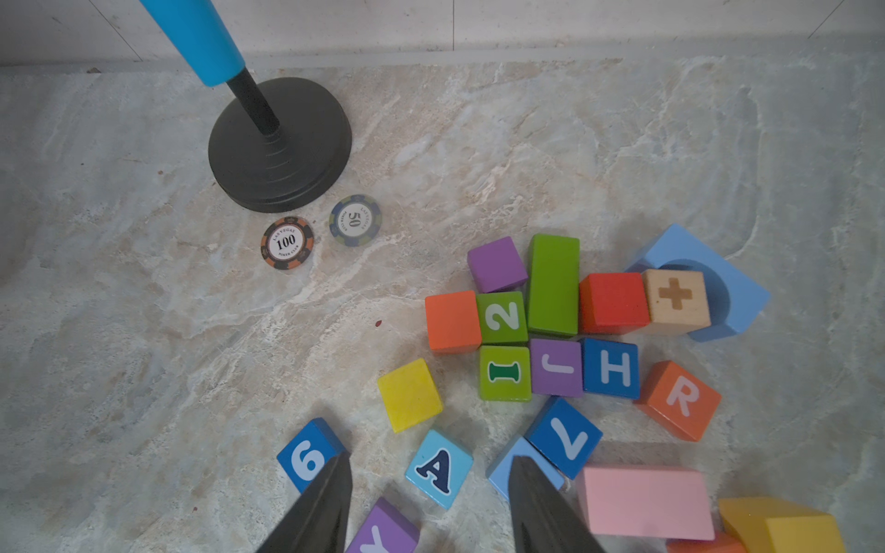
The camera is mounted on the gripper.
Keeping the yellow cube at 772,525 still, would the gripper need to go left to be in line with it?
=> No.
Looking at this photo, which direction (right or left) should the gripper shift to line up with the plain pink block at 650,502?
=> right
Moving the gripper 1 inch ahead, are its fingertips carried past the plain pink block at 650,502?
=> No.
